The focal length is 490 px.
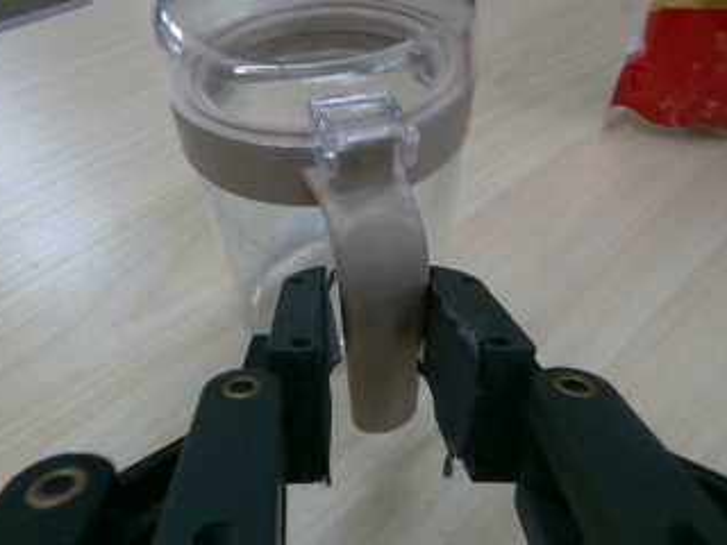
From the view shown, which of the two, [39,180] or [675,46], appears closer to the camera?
[675,46]

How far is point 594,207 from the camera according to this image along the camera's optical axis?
228 millimetres

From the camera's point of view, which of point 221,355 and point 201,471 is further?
point 221,355

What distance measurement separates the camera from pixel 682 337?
181 mm

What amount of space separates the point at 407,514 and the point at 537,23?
0.357 meters

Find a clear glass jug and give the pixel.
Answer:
(312, 103)

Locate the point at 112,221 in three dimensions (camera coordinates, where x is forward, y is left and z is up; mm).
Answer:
(234, 123, 25)

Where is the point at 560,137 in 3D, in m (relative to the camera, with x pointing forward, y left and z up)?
(0.266, -0.104, 0.072)

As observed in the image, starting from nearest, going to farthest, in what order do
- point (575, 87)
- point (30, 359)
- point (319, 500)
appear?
point (319, 500)
point (30, 359)
point (575, 87)

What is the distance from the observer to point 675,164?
0.248m

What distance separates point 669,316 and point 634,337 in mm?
18

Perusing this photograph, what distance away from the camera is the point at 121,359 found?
18.1 centimetres

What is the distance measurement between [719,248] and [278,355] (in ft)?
0.691

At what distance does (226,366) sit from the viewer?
0.178 m

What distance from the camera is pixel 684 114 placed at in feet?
0.812

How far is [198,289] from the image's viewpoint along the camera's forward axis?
0.666 ft

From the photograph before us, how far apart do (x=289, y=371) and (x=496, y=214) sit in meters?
0.174

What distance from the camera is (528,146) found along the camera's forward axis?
0.861 ft
